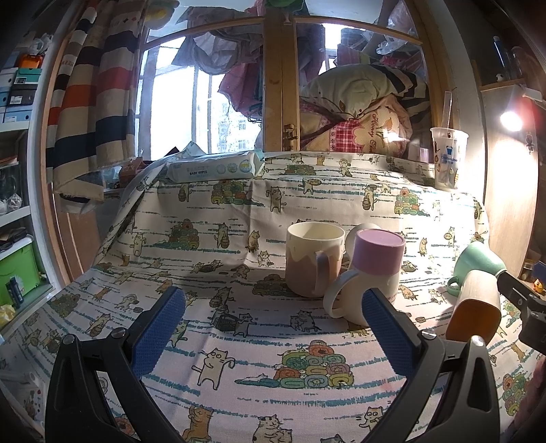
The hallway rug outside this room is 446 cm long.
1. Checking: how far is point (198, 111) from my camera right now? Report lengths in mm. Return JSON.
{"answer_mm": 1599}
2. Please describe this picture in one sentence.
A gripper with two blue-padded fingers faces several mugs on a cloth printed with cartoon animals, with shelves, a striped curtain and a window with piled fabrics around it.
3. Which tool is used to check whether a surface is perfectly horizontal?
A spirit level
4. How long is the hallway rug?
The hallway rug is 446 cm long.
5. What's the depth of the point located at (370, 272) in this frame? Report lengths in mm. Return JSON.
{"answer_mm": 210}
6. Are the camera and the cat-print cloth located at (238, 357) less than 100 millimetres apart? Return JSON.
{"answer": false}
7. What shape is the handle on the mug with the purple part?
A curved loop
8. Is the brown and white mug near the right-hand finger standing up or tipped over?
It is tipped over on its side.
